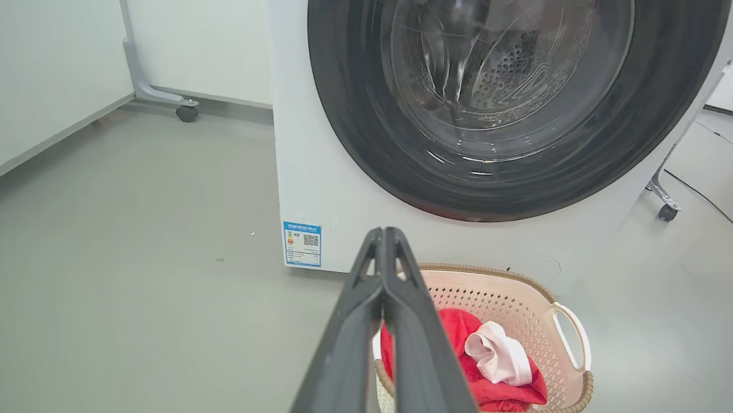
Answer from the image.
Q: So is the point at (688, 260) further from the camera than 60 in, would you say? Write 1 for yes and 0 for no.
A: 0
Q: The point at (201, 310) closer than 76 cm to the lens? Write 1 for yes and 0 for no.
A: 1
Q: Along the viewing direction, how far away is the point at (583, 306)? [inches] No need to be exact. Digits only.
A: 29
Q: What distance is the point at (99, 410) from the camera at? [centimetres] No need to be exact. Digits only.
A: 43
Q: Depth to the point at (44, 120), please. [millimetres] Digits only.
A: 829
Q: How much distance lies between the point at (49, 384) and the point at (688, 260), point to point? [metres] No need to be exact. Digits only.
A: 1.59
